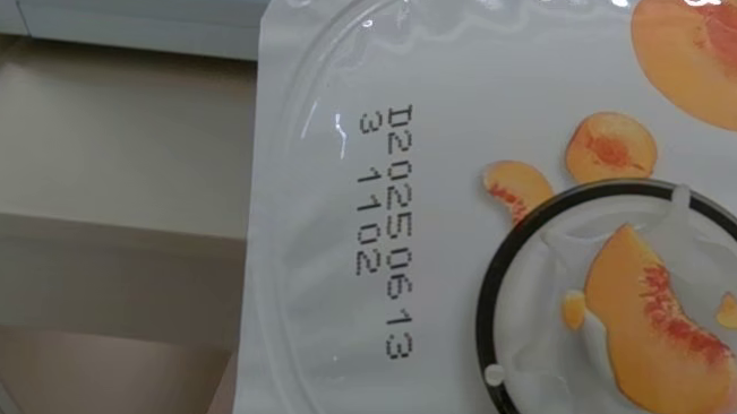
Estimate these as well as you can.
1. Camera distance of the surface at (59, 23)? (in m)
0.477 m
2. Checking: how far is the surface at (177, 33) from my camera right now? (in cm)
46.2 cm
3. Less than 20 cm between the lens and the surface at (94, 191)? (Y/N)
N
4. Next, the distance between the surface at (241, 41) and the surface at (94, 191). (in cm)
12.4 cm
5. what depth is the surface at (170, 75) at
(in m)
0.473 m
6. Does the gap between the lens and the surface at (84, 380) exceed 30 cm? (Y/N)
Y
